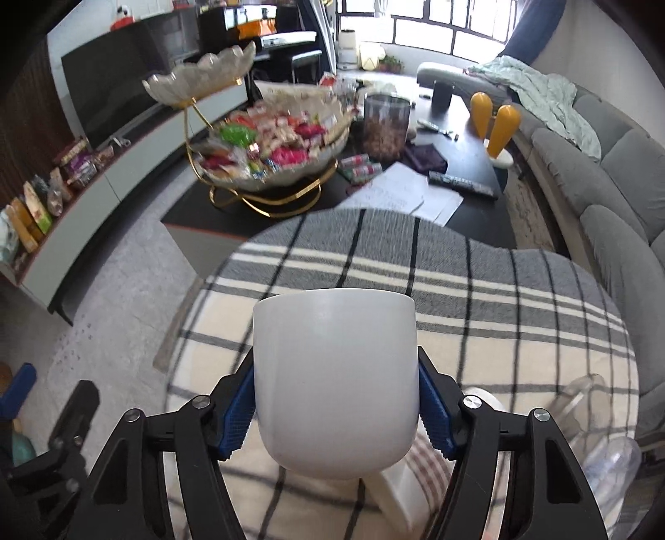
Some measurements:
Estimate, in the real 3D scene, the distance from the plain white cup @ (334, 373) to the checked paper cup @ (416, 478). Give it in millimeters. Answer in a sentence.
The vector from the plain white cup @ (334, 373) to the checked paper cup @ (416, 478) has a length of 81 mm.
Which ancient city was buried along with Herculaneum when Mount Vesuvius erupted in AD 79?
Pompeii was buried along with Herculaneum in that eruption.
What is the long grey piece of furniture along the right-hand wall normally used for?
Sitting or lounging
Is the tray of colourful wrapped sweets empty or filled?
Filled
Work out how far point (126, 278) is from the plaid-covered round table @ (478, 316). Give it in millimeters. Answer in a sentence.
In the real scene, point (126, 278) and the plaid-covered round table @ (478, 316) are separated by 1229 mm, point to point.
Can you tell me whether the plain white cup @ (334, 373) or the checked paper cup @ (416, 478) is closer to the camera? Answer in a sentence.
Depth-wise, of the plain white cup @ (334, 373) and the checked paper cup @ (416, 478), the nearer is the plain white cup.
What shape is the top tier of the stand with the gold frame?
It is a shallow bowl with a wavy, scalloped edge like a shell.
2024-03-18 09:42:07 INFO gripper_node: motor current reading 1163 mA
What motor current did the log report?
The log reported a motor current of 1163 mA.
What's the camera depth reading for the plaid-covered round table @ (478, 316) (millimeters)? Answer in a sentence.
From the viewpoint of this photo, the plaid-covered round table @ (478, 316) is 211 mm away.
